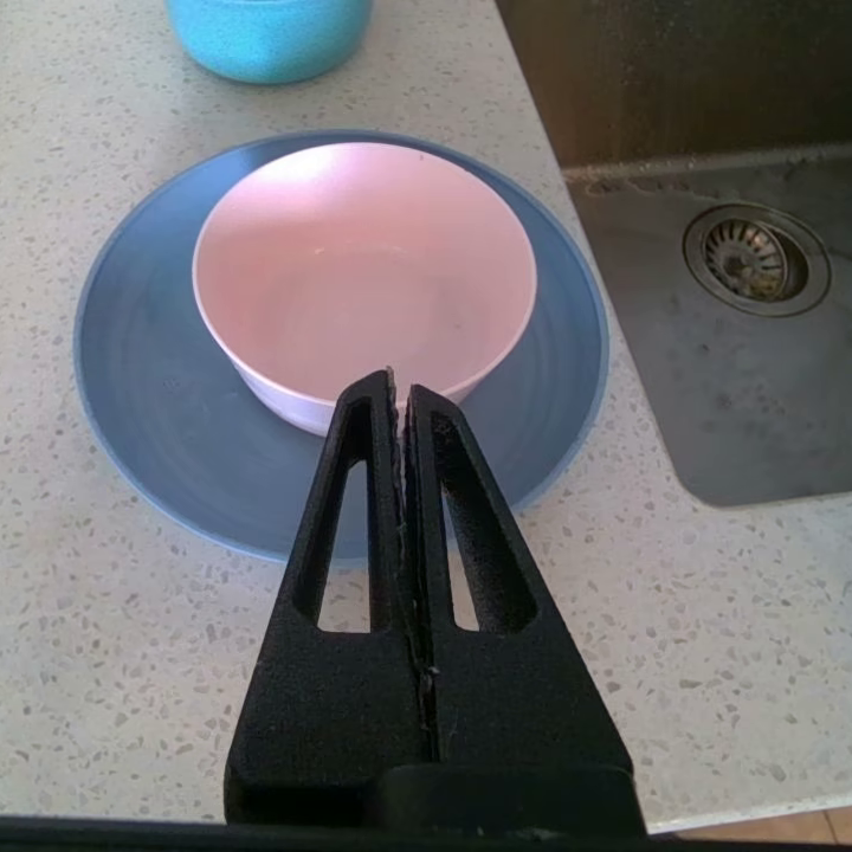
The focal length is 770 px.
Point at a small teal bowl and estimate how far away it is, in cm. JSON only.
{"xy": [270, 43], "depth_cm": 34.4}
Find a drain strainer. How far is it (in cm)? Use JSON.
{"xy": [754, 252], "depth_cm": 60.1}
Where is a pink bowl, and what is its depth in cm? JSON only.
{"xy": [365, 258], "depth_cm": 30.8}
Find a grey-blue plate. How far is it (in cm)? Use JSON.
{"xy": [206, 451], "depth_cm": 26.1}
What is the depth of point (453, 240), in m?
0.291
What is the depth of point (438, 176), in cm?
28.5
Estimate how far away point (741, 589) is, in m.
0.267
